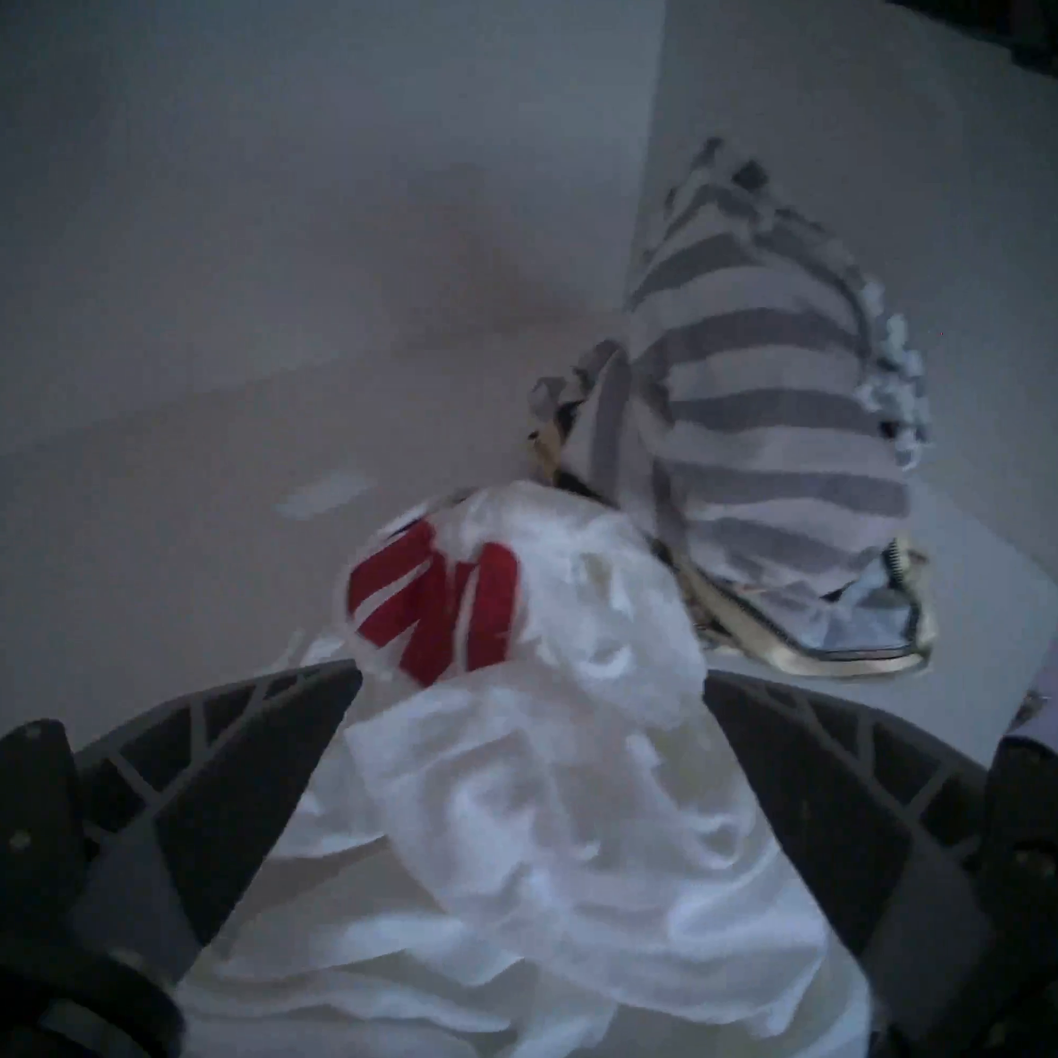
1. Check this for me: is the striped cloth located at x=755, y=424 narrower than 7 cm? Reply YES or NO.
NO.
2. The striped cloth located at x=755, y=424 is where the white cloth located at x=528, y=857 has to end up. Which way does it move, left or right?
Right.
3. Image-space vertical direction needed to move the striped cloth located at x=755, y=424 onto the white cloth located at x=528, y=857: up or down?
Down.
